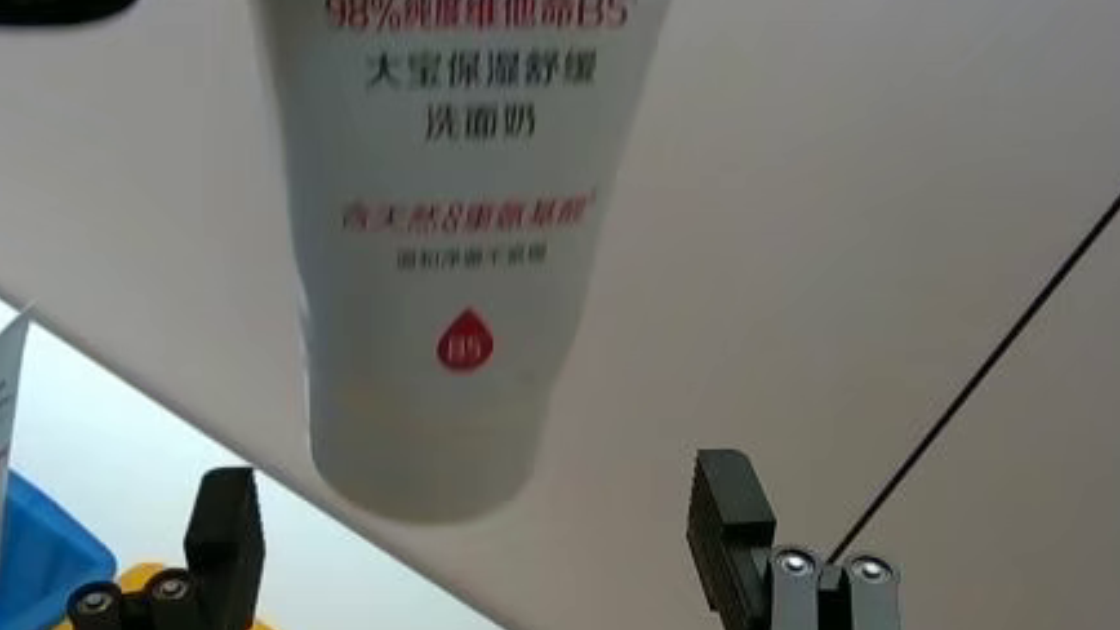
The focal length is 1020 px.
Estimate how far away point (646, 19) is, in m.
0.128
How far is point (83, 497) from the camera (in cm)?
54.5
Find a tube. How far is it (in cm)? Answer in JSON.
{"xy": [460, 73], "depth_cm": 12.4}
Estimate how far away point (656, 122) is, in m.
0.494
